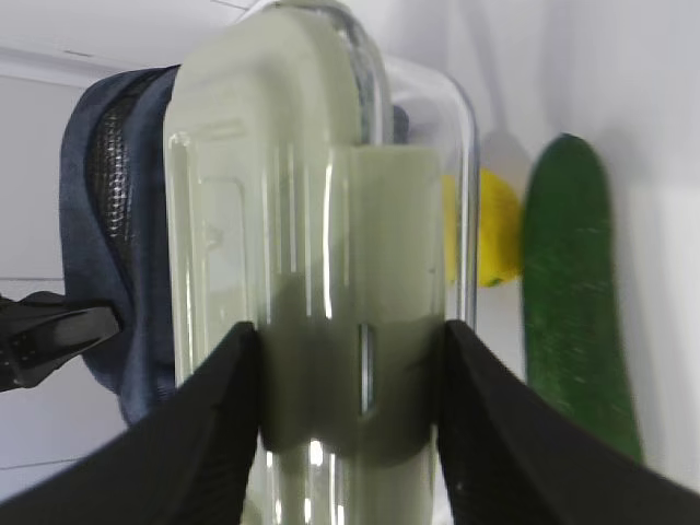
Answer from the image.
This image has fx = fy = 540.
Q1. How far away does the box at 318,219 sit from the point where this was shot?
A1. 95mm

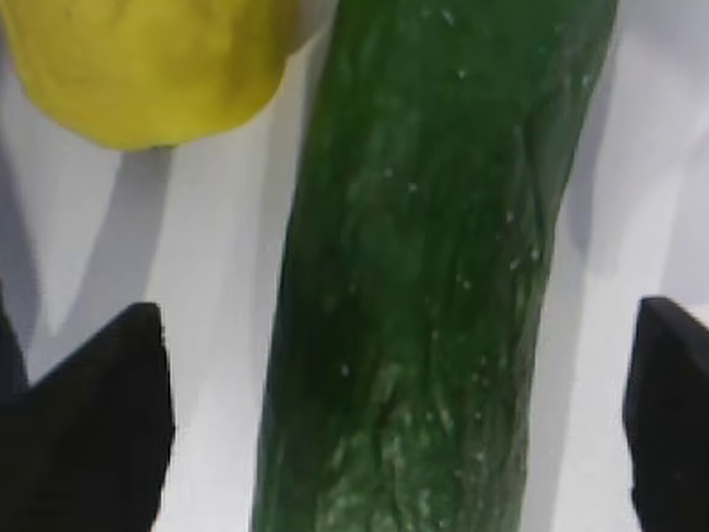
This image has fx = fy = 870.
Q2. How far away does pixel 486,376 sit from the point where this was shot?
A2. 112mm

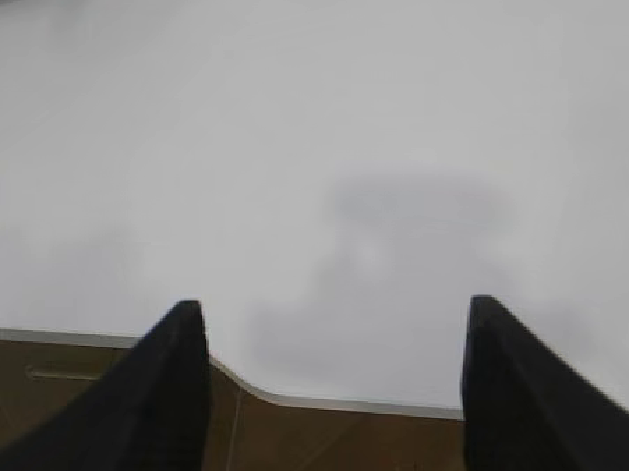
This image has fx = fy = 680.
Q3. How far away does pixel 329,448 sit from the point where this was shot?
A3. 1067mm

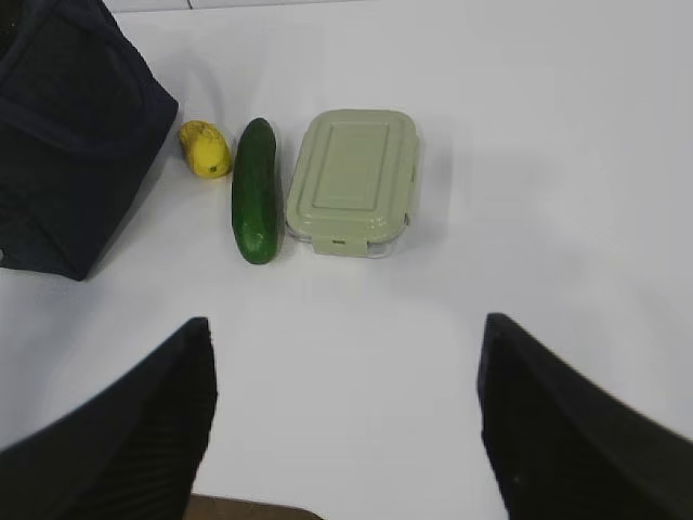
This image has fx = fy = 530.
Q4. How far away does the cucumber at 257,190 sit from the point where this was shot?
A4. 473mm

